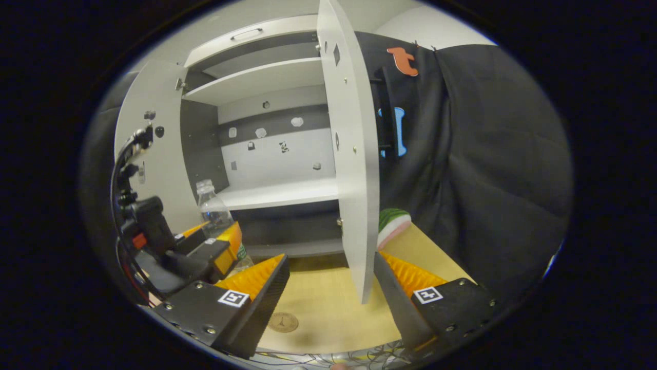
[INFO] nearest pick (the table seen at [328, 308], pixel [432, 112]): table seen at [328, 308]
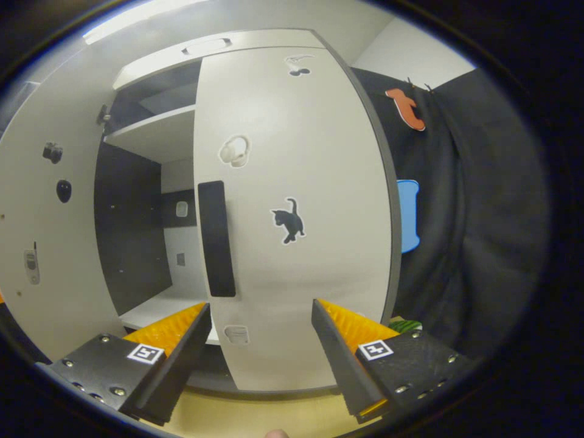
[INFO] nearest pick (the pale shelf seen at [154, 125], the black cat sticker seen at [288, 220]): black cat sticker
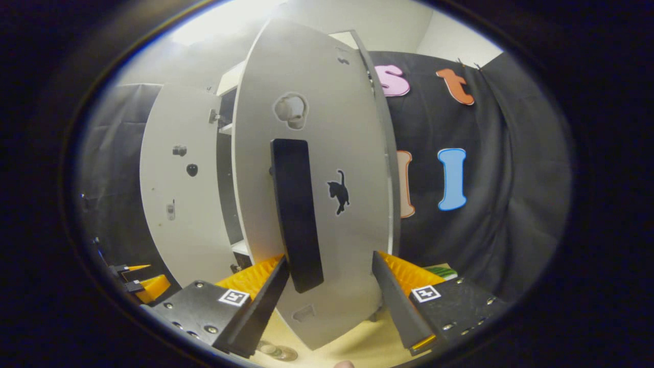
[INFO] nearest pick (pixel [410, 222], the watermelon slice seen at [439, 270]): watermelon slice seen at [439, 270]
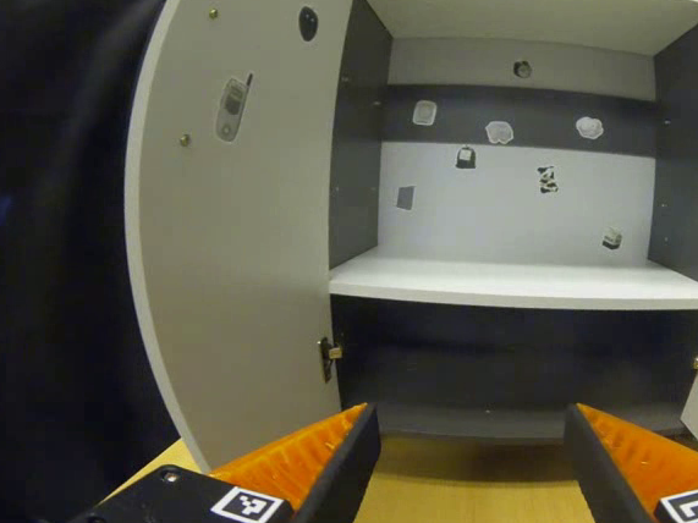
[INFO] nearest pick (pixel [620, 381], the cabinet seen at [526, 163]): pixel [620, 381]
